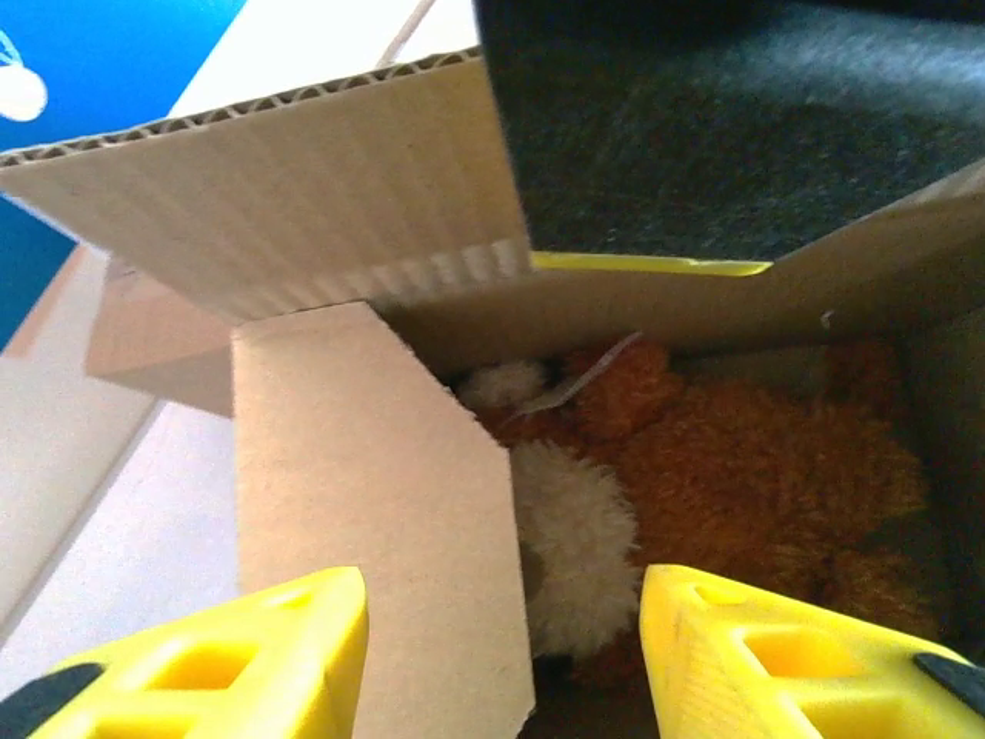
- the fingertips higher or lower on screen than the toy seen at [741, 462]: lower
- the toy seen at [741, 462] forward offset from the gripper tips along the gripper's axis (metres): 0.105
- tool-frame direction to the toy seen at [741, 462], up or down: down
